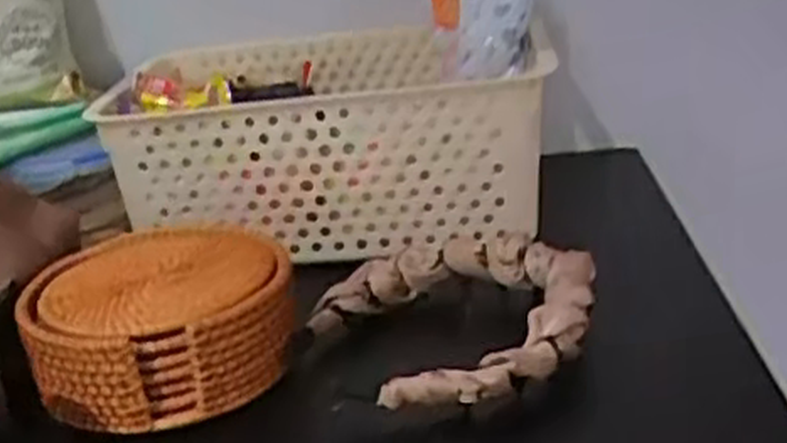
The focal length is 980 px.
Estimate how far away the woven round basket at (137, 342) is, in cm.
53.8
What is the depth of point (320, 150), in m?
0.664
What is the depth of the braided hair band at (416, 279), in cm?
53.1
